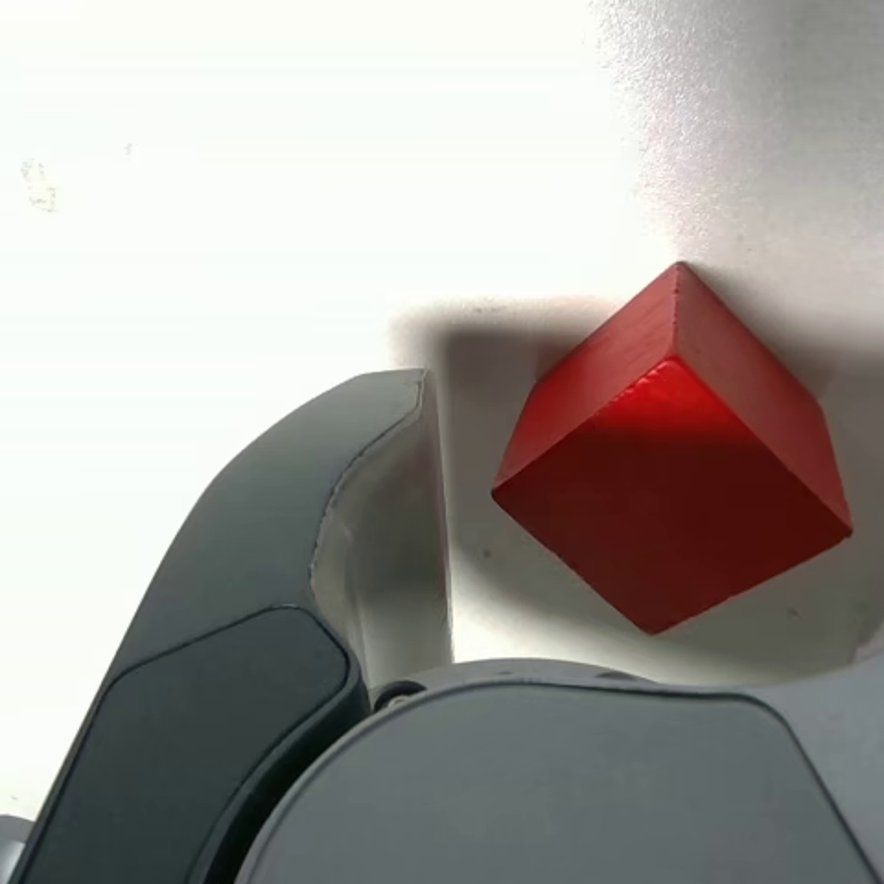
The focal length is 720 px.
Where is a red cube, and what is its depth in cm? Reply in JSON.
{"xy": [667, 461], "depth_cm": 11.1}
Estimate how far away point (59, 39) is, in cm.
14.4
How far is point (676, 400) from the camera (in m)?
0.105
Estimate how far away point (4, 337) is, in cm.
19.4
